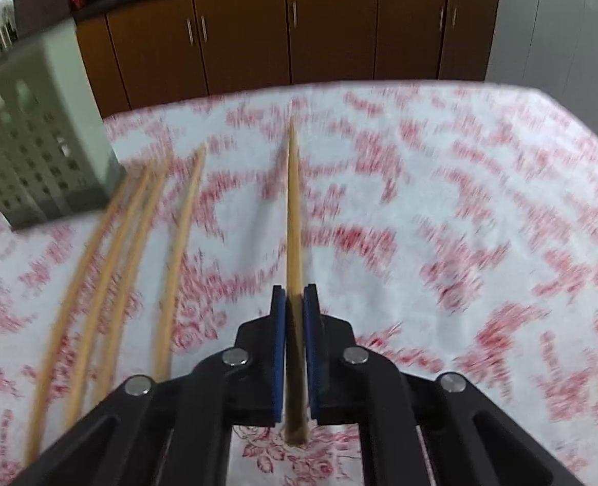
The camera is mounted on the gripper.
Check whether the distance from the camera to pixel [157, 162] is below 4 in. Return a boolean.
False
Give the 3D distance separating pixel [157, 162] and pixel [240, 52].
Around 43.9 in.
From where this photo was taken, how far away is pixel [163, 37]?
I'd say 37.9 in.
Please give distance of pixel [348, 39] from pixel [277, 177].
About 49.3 in.
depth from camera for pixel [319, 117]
The depth is 11.2 in.
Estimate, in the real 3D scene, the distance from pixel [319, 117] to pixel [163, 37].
Looks like 43.7 in.
